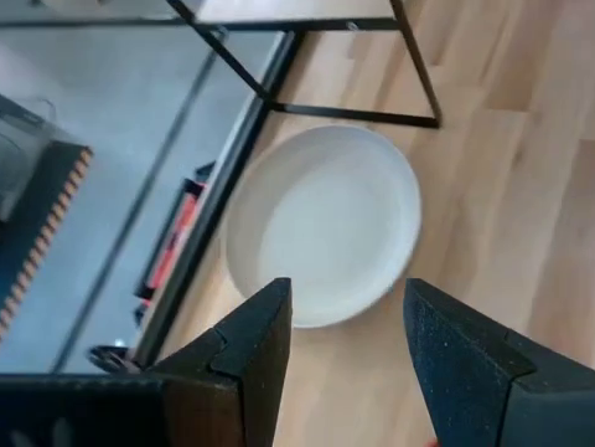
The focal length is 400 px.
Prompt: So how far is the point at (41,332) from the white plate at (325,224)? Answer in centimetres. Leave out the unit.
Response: 206.7

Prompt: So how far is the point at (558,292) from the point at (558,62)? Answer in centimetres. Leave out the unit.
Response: 20.7

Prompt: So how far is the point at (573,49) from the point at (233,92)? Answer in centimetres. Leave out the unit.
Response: 174.4

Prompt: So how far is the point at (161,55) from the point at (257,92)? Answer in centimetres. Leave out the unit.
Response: 217.5

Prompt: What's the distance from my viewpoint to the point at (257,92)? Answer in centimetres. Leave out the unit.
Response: 46.6

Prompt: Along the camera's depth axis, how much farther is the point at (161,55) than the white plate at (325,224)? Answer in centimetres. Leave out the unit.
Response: 194.7

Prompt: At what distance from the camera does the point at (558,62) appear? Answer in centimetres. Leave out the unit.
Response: 34.5

